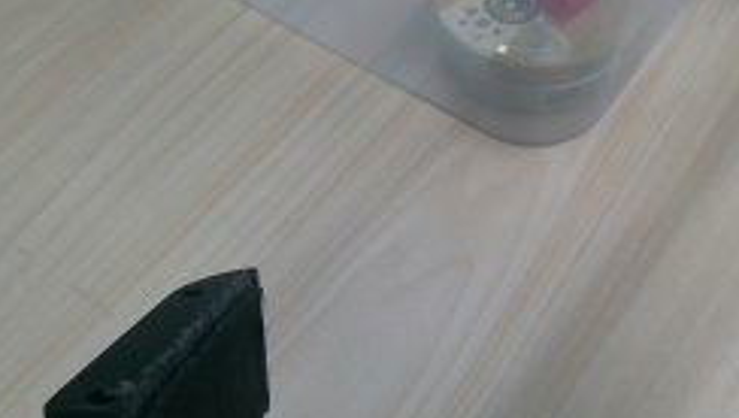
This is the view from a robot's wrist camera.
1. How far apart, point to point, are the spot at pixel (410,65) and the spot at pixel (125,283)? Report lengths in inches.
4.6 in
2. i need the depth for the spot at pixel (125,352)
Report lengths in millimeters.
75 mm
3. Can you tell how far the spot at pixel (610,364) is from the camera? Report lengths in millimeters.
180 mm
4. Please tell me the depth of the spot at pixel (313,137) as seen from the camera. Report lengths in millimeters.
238 mm
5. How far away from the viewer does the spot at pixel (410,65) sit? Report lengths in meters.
0.231 m
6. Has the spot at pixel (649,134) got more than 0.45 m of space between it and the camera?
no
